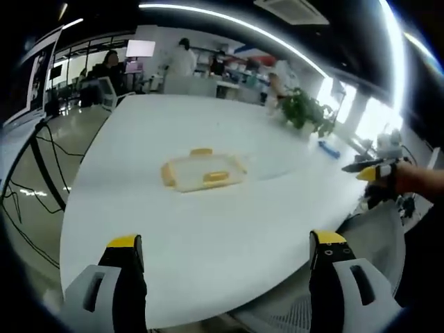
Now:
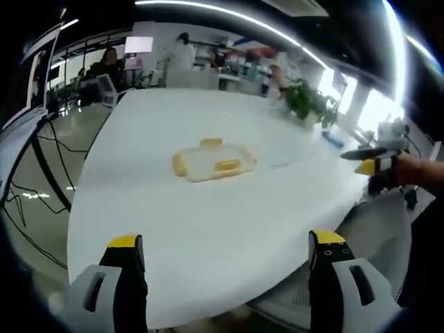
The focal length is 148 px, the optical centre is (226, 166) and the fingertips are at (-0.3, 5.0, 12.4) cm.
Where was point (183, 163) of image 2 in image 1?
[172, 174]
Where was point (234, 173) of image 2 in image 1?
[224, 184]
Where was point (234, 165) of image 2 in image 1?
[223, 176]
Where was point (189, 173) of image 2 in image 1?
[178, 184]
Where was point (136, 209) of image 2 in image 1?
[125, 215]
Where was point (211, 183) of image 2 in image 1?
[201, 193]
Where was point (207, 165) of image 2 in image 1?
[195, 176]
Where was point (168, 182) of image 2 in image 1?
[157, 191]
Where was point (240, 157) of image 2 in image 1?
[229, 168]
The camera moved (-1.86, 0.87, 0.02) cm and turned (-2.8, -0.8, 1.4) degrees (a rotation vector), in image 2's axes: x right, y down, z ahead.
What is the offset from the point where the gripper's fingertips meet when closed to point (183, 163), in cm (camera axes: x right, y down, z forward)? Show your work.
In image 1: (172, 174)
Lens distortion: small
Corrected for the turn = (172, 174) rotated by (2.8, 0.8, -1.4) degrees = (175, 168)
Parallax in x = 175 − 183 = -8 px, too small to triangulate
Depth by eye ≈ 30.4 cm
Right of the camera ≈ -9.1 cm
Down from the camera ≈ -0.6 cm
From the fingertips = (right, down, depth) − fingertips = (-9.1, -0.6, 30.4) − (-0.3, 5.0, 12.4) = (-8.8, -5.6, 18.0) cm
Would the fingertips close on that exact spot? no
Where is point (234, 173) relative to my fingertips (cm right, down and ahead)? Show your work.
In image 1: (224, 184)
Lens distortion: small
Corrected for the turn = (224, 184) rotated by (2.8, 0.8, -1.4) degrees = (226, 177)
Parallax in x = 226 − 234 = -8 px, too small to triangulate
Depth by eye ≈ 32.7 cm
Right of the camera = (x − centre x) × depth / focal length = (234 − 226) × 32.7 / 148 = 1.8 cm
Down from the camera = (y − centre y) × depth / focal length = (173 − 166) × 32.7 / 148 = 1.5 cm
From the fingertips = (right, down, depth) − fingertips = (1.8, 1.5, 32.7) − (-0.3, 5.0, 12.4) = (2.1, -3.5, 20.3) cm
Would the fingertips close on that exact spot? no
